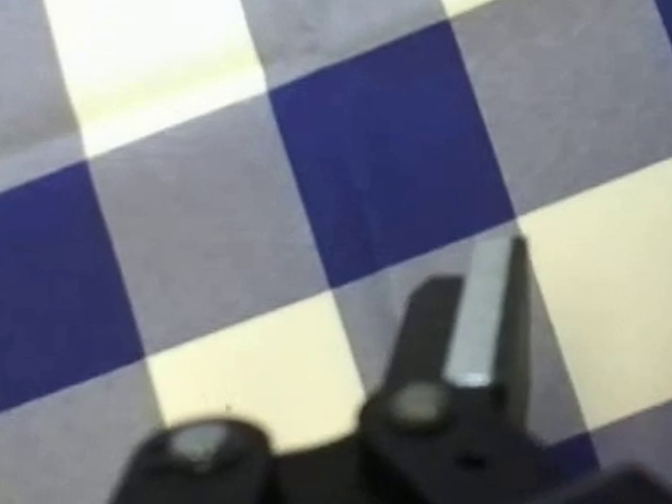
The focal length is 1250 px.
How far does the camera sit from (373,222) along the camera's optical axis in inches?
10.29

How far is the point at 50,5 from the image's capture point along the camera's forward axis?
0.29 metres

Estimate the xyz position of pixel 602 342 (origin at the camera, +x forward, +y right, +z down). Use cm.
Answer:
(24.5, 5.2, 1.8)

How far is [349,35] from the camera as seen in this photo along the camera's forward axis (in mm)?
265

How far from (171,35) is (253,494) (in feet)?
0.61

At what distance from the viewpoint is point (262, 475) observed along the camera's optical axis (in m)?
0.11

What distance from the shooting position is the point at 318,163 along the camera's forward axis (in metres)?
0.27

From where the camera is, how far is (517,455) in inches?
4.33

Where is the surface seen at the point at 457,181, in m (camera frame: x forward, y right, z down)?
(0.256, 0.025, -0.014)

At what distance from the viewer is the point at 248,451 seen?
0.11 meters

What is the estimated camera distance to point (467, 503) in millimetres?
104

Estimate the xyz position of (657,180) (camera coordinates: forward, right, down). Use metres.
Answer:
(0.242, 0.063, -0.014)

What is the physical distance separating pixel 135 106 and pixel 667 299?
0.12 meters

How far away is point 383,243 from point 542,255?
0.03m

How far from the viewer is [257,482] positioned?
10.9cm
